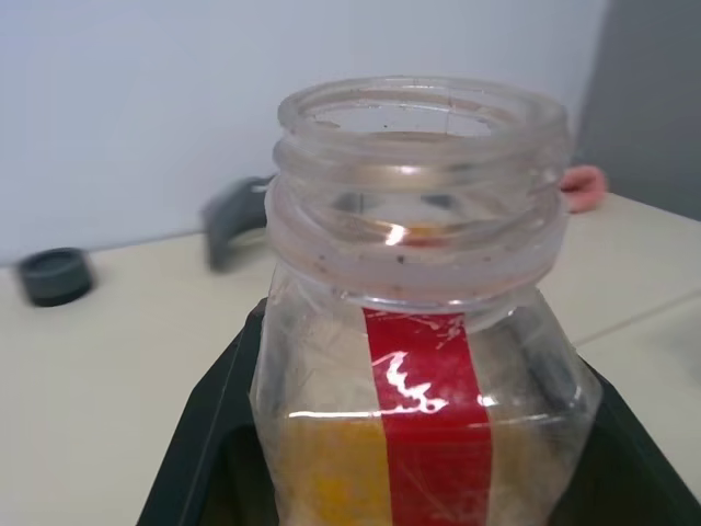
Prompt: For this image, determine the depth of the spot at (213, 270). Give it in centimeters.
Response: 46.8 centimeters

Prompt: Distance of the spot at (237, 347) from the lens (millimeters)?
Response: 72 millimeters

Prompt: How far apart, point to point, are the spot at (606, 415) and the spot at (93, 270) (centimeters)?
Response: 52.5 centimeters

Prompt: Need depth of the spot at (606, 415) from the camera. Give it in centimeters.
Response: 6.4 centimeters

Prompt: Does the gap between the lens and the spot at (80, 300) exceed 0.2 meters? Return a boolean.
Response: true

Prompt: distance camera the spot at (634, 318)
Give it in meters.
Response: 0.393 meters

